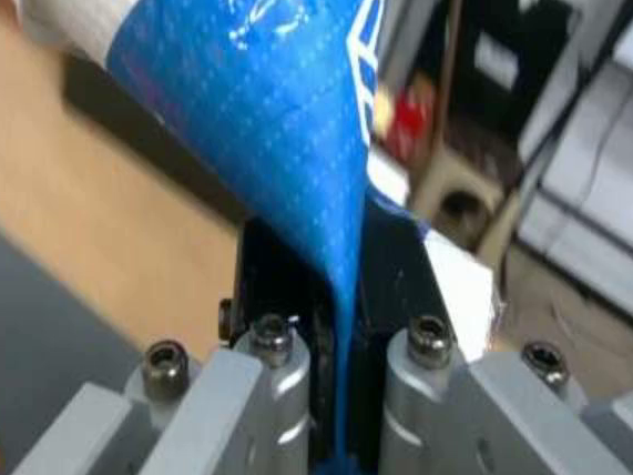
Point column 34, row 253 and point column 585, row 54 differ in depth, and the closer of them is point column 34, row 253.
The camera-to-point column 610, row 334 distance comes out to 7.6 feet.
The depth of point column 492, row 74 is 7.4 feet.
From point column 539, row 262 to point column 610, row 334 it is 1.1 feet.
